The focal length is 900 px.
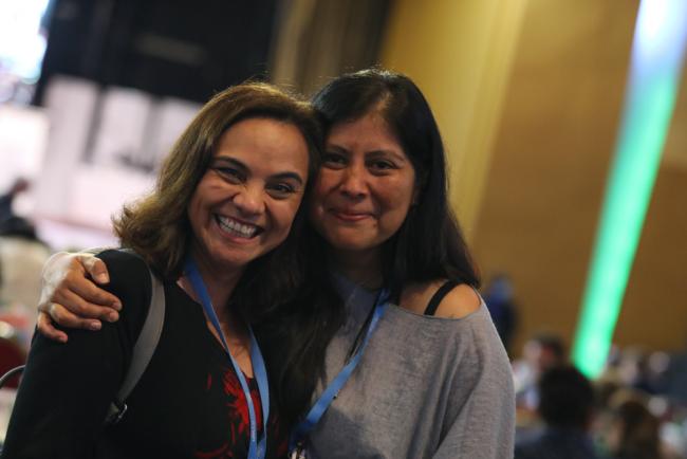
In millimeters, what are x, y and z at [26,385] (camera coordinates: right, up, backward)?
(-505, -249, -1436)

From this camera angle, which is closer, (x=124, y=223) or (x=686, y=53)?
(x=124, y=223)

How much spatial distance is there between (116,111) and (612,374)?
526 cm

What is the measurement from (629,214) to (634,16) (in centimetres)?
198

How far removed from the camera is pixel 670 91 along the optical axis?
358 inches

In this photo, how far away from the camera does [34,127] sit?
8.39 m

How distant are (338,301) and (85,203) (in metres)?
7.16

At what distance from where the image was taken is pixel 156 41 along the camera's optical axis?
909 centimetres

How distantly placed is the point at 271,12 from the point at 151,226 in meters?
7.91

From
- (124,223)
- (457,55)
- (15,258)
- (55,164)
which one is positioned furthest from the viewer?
(55,164)

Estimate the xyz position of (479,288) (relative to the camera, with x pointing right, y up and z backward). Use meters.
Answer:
(0.31, -0.13, -2.05)

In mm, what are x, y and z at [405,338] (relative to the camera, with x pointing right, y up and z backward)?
(131, -231, -1903)

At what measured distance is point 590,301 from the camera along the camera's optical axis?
8609mm

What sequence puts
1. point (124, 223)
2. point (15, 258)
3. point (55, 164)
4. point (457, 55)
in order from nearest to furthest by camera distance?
point (124, 223) → point (15, 258) → point (457, 55) → point (55, 164)

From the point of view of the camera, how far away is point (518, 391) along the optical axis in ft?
21.3

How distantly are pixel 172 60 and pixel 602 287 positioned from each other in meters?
4.83

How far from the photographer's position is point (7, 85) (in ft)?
27.1

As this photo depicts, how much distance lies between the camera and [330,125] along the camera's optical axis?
1.96 metres

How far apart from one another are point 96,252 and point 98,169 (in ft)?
24.3

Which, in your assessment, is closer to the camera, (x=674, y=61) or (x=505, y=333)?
(x=505, y=333)

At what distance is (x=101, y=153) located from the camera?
28.8 feet

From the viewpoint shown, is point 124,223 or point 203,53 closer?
point 124,223

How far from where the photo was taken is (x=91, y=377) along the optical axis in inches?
57.6
